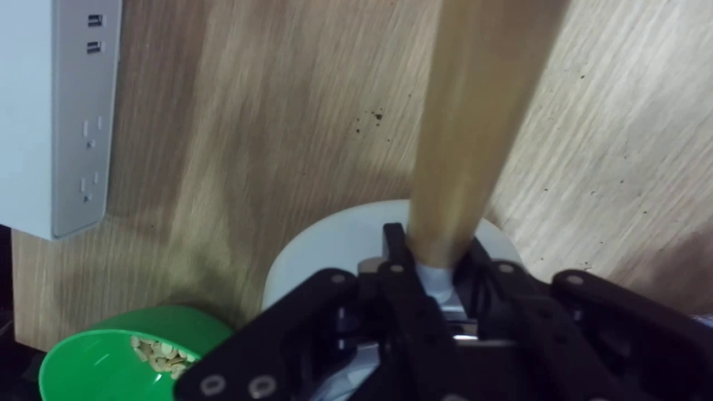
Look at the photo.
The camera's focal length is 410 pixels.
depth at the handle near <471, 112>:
3.8 in
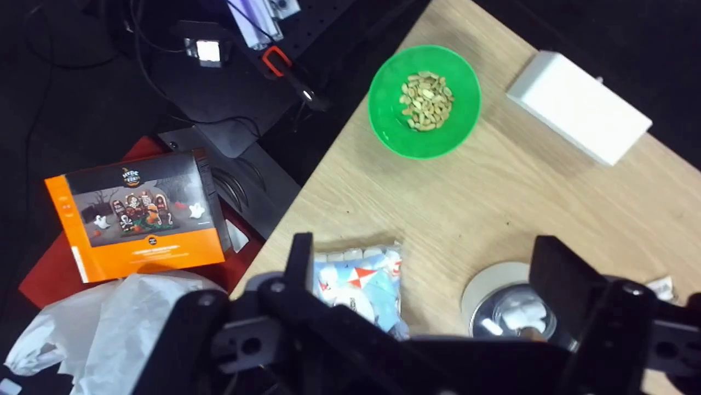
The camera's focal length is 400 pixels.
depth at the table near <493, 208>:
26.2 in
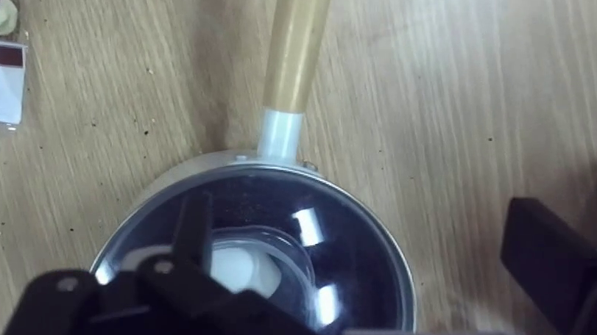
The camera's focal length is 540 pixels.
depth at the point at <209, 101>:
13.0 in
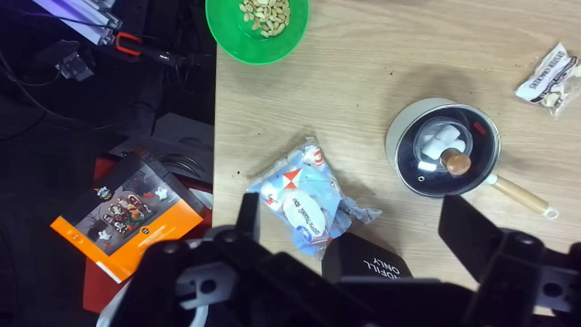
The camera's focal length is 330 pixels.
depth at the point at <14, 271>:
68.8 in
